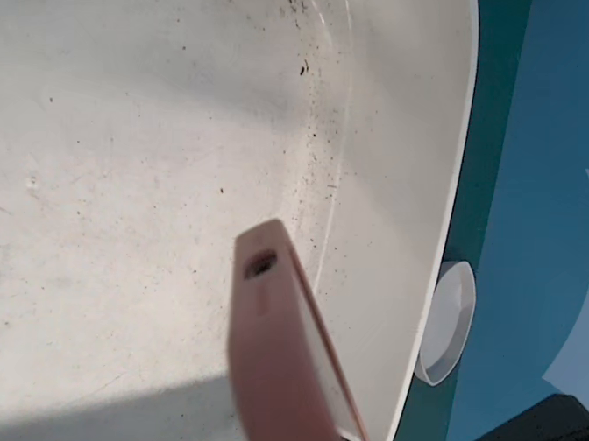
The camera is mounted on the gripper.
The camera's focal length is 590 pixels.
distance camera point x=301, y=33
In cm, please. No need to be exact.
~30 cm
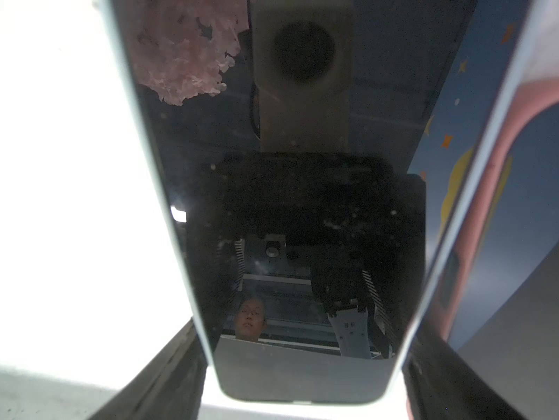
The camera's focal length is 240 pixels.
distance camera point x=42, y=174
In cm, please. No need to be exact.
~7 cm
